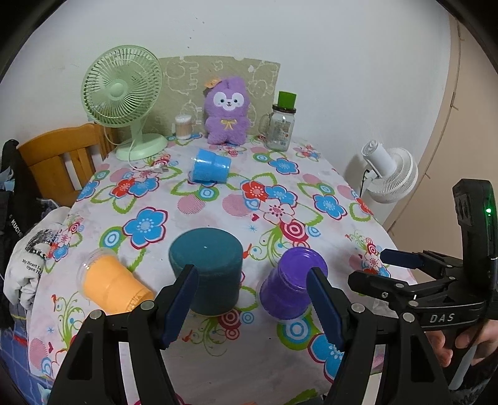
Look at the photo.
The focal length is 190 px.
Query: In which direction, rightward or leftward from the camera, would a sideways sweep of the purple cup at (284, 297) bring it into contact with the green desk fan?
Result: leftward
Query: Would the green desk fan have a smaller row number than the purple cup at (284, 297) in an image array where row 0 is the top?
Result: yes
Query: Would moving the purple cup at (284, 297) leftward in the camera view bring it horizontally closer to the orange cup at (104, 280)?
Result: yes
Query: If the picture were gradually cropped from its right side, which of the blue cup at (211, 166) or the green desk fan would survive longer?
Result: the green desk fan
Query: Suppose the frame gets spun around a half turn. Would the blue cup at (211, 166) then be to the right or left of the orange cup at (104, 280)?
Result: left
